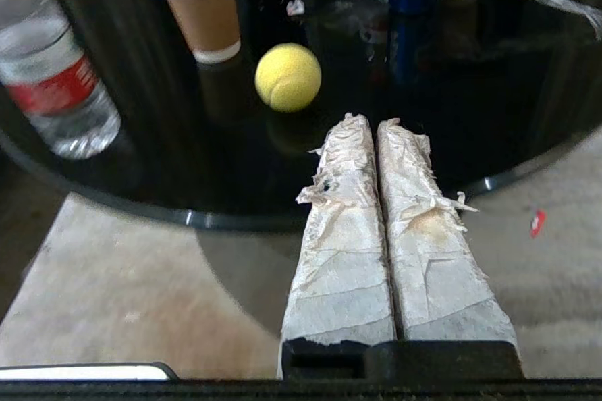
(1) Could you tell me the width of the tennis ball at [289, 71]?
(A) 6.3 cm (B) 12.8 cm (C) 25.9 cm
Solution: A
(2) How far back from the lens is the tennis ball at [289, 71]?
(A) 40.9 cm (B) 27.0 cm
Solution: A
